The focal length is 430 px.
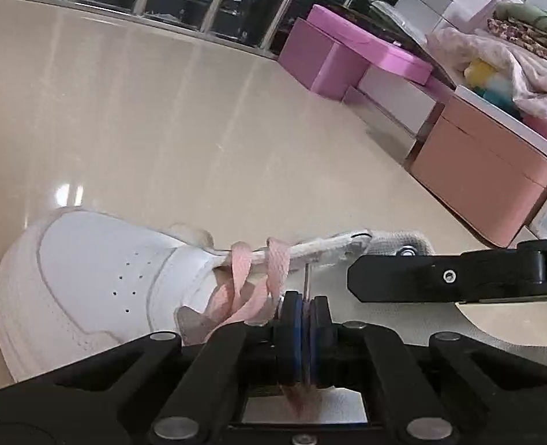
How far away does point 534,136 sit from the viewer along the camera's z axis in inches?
17.63

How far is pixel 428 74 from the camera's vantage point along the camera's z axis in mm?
649

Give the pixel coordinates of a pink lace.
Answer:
[240, 264]

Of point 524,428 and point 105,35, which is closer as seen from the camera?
point 524,428

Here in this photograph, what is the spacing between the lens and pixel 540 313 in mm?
398

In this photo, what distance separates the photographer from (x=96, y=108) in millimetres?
355

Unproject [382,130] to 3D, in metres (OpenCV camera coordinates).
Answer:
(0.179, -0.151, 0.679)

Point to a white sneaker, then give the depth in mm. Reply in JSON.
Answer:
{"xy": [91, 281], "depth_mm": 140}

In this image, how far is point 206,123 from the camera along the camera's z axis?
428 mm

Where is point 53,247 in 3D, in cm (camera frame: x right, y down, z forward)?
(-8.3, 1.0, 14.6)

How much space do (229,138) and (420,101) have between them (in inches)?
14.02

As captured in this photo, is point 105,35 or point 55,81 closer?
point 55,81

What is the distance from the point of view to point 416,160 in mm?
576

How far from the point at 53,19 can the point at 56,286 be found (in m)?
0.539

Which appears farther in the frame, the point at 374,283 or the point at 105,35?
the point at 105,35

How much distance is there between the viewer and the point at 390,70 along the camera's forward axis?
0.623 m

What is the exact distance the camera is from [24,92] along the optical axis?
1.064 feet

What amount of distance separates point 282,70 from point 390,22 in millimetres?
231

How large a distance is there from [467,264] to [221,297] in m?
0.084

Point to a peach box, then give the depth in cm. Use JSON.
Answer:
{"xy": [483, 178], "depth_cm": 48.9}
